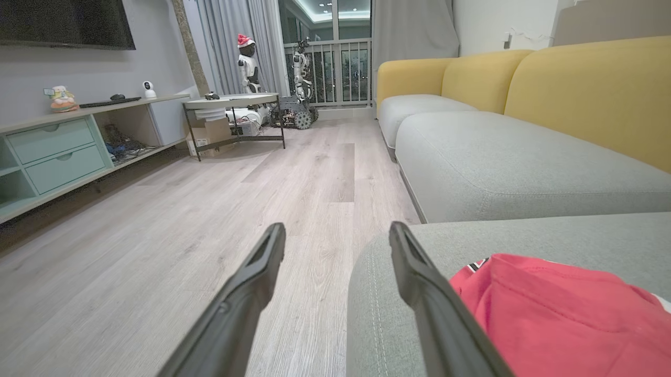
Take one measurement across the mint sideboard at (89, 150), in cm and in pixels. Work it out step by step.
True size ≈ 36.7 cm
Opposite edges: (72, 111), (101, 176)
Size in the image = √((101 − 72)² + (176 − 111)²) = 71 px
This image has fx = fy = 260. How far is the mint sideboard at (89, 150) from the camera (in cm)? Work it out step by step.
Distance = focal length × true size / size in the image = 260 × 36.7 / 71 = 134.4 cm
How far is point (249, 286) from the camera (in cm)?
8.7
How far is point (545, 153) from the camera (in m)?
0.72
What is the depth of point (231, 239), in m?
1.07
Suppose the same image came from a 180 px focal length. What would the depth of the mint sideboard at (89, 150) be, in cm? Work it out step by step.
Distance = focal length × true size / size in the image = 180 × 36.7 / 71 = 93.0 cm
